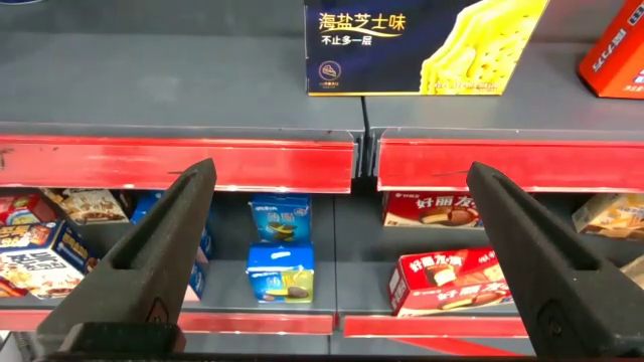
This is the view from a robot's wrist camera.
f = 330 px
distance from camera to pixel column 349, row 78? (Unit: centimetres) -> It's 26.0 cm away.
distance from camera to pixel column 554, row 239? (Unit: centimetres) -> It's 8.6 cm away.
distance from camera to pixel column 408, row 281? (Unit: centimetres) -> It's 48.8 cm away.
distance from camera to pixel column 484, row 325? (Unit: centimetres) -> It's 56.2 cm away.
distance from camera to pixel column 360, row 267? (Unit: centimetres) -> It's 60.7 cm away.
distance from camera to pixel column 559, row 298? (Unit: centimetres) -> It's 7.6 cm away.
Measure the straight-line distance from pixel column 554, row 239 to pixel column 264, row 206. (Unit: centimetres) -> roughly 48.1 cm
